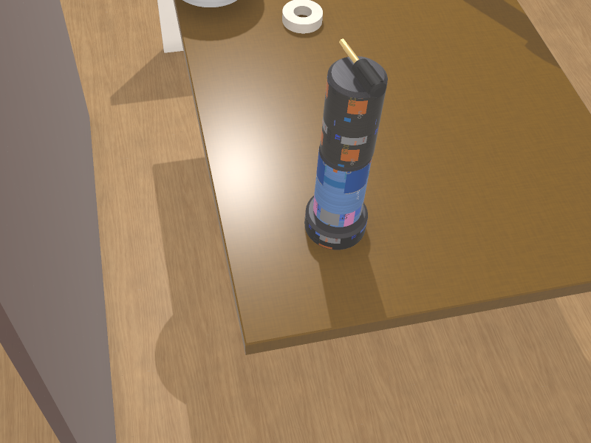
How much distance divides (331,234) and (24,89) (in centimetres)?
47.3

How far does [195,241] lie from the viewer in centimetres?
174.2

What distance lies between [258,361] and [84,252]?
1.423 feet

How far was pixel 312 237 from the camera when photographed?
98.9cm

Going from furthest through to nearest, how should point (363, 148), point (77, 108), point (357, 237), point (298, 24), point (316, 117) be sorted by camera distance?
point (77, 108) > point (298, 24) > point (316, 117) > point (357, 237) > point (363, 148)

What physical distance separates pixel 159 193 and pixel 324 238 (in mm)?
937

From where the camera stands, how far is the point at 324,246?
3.236 ft

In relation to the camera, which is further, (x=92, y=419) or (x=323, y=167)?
(x=92, y=419)

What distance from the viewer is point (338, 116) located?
80.7 cm

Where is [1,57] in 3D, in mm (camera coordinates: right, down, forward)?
(-357, -198, 886)

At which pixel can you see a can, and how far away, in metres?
(339, 193), 0.910 metres

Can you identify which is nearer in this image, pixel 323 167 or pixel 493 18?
pixel 323 167

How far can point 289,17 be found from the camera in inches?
49.52

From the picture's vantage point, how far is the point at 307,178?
1067mm

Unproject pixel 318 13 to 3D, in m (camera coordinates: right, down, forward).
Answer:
(0.040, -0.361, 1.267)

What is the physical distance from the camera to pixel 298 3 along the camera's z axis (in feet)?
4.207

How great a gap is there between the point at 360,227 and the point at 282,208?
12.1 centimetres

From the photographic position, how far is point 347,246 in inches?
38.88
